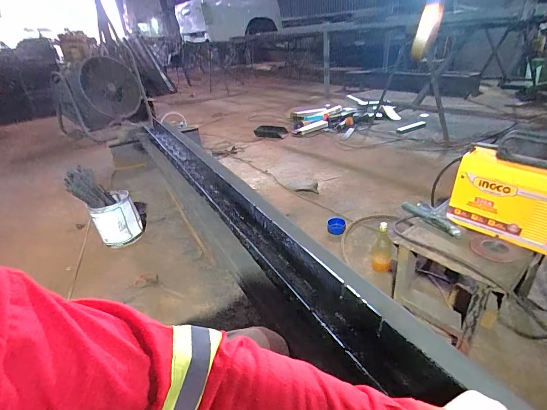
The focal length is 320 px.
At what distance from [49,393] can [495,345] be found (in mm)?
984

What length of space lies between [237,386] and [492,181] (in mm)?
699

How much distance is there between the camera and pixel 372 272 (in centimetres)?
110.7

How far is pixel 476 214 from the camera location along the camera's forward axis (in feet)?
2.448

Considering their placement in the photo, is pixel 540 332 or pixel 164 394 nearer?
pixel 164 394

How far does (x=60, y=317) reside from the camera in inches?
9.19

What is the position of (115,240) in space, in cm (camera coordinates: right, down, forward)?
(-66.9, 15.1, 139.2)

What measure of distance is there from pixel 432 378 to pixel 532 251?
1.476 feet

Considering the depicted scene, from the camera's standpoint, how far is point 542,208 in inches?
25.09

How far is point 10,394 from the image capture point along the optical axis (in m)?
0.197

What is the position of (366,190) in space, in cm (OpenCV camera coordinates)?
(50.0, -7.7, 167.7)

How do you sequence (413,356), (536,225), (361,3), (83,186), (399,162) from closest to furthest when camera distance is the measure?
1. (413,356)
2. (536,225)
3. (83,186)
4. (399,162)
5. (361,3)

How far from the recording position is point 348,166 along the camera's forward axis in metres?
1.962

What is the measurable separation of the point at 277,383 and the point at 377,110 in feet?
8.845

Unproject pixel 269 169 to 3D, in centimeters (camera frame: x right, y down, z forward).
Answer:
(-2.2, -22.6, 202.2)

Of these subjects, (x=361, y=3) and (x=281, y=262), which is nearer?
(x=281, y=262)

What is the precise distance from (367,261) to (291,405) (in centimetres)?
91.1

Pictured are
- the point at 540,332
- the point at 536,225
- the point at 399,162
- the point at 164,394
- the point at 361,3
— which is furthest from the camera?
the point at 361,3

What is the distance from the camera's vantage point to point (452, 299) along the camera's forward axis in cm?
91.7

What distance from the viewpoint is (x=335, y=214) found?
4.695ft

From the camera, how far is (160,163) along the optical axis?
1.714m

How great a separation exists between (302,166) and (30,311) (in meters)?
1.807

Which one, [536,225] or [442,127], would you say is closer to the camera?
[536,225]
